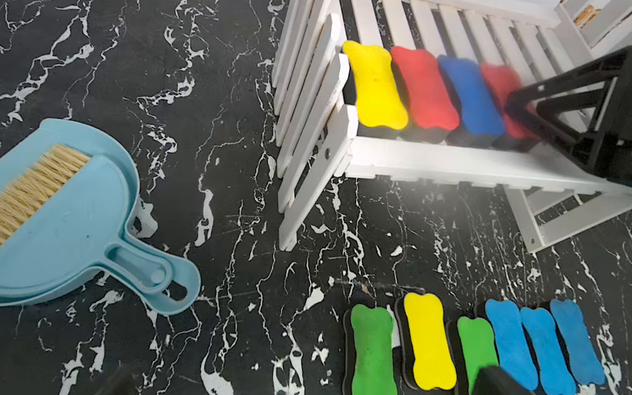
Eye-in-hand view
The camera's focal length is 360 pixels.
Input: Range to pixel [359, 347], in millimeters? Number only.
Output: 289
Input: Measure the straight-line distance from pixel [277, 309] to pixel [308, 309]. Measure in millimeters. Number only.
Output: 26
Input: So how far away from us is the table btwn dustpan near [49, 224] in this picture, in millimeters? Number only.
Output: 265
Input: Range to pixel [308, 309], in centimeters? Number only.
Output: 31.1
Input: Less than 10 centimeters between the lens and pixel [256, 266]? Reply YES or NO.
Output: NO.
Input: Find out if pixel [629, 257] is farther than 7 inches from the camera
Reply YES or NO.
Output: YES.
